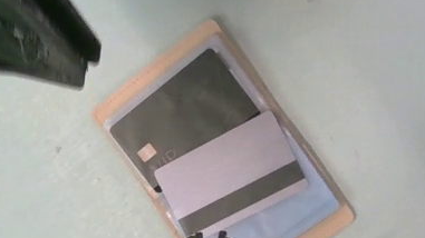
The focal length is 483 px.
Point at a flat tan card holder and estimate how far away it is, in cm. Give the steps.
Pixel: (300, 216)
Edge pixels: (171, 222), (298, 130)
Size in pixels = √((298 - 171)² + (222 - 130)²) = 157 px
Actual size ≈ 10.1 cm
Depth = focal length × actual size / size in pixels = 483 × 10.1 / 157 = 31.1 cm
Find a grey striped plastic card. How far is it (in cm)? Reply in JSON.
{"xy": [233, 175], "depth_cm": 30.6}
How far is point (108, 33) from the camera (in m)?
0.326
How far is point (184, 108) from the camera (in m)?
0.306
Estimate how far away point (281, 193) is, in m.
0.302
